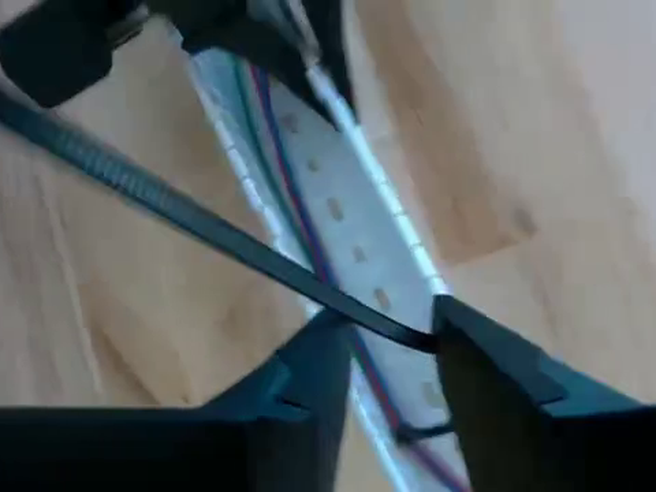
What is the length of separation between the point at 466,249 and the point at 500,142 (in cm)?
5.4

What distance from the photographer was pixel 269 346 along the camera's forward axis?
0.22 meters

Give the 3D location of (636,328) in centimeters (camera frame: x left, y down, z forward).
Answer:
(-14.2, 3.8, 18.9)

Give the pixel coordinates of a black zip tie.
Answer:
[163,198]

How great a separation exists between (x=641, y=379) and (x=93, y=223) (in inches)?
11.11

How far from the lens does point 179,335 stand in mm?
229

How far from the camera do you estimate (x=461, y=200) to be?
0.21 meters

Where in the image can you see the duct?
(338, 217)

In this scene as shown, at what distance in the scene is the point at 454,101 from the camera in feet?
0.69

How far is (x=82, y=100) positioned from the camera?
9.86 inches

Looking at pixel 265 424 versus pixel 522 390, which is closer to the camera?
pixel 265 424

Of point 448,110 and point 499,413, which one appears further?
point 448,110

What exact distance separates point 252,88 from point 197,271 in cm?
9.4

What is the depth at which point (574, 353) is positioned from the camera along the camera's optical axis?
0.636ft

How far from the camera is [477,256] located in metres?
0.20

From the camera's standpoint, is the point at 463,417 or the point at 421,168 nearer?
the point at 463,417

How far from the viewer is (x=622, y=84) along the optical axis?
0.639 ft

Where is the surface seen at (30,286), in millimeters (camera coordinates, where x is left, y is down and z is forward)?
(158, 22, 248)

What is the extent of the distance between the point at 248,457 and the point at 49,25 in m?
0.16
